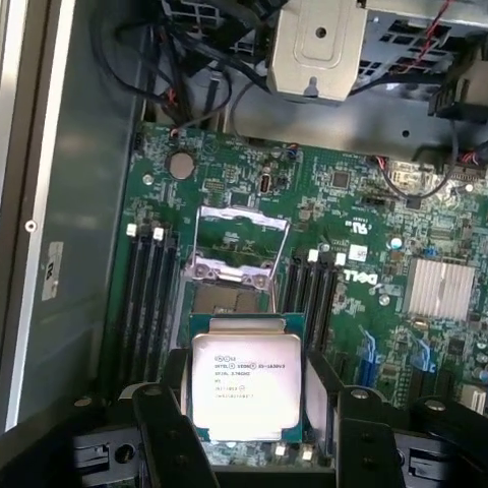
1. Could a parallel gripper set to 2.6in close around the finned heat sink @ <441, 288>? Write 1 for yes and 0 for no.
1
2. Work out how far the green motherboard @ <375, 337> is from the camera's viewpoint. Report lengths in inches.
12.1in.
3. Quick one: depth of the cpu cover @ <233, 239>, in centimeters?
31.0cm.
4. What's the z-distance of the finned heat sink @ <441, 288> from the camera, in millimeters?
295mm.
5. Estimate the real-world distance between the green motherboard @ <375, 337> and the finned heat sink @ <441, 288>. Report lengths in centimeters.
6.0cm.
